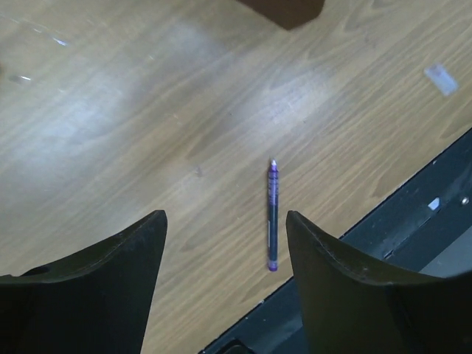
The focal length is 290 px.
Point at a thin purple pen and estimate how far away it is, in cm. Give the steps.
Pixel: (272, 214)
Opposite edges: (272, 159), (272, 271)
Apparent span = 271 - 159 = 112 px
Actual span ≈ 12.0 cm
Depth = focal length × actual span / apparent span = 290 × 12.0 / 112 = 31.1 cm
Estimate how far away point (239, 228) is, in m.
0.292
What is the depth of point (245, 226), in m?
0.293
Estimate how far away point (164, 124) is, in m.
0.247
